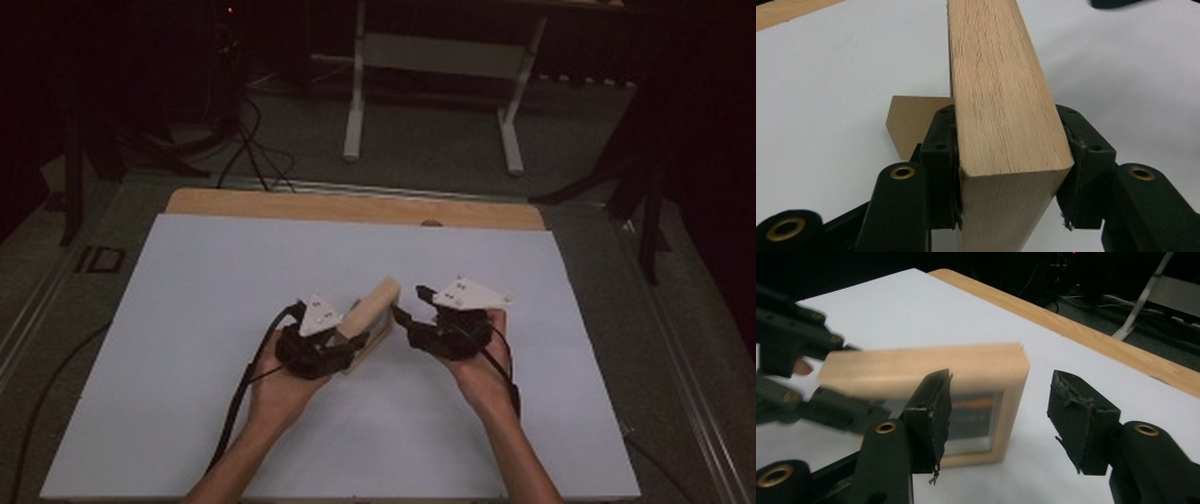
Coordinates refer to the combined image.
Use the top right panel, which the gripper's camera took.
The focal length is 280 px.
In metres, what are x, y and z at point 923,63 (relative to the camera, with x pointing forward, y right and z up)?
(0.266, -0.052, 0.059)

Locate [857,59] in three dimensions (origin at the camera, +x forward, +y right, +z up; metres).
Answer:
(0.266, -0.115, 0.064)

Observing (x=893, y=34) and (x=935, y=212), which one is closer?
(x=935, y=212)

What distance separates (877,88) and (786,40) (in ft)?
0.406

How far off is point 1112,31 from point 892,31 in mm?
247

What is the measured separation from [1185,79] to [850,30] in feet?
1.126

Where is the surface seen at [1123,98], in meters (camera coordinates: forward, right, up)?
(0.249, 0.130, 0.024)

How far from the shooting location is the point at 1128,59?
286mm

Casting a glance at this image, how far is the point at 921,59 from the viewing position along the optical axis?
270 millimetres

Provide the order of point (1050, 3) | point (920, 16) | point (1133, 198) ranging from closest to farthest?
point (1133, 198), point (920, 16), point (1050, 3)

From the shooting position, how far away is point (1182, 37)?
316 mm

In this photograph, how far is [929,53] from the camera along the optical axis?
276 mm

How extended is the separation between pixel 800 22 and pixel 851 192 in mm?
223

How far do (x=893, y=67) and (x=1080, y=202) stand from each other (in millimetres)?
230

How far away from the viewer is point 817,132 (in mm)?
212

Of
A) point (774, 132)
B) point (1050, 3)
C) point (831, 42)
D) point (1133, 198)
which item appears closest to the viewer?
point (1133, 198)

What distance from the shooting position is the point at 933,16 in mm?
320

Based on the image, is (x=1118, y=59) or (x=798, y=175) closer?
(x=798, y=175)

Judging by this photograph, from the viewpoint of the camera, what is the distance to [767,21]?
0.332 metres

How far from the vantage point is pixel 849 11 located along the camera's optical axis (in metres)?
0.318

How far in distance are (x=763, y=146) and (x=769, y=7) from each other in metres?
0.248

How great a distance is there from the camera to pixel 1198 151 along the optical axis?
0.217m

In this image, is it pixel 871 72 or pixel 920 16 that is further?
pixel 920 16
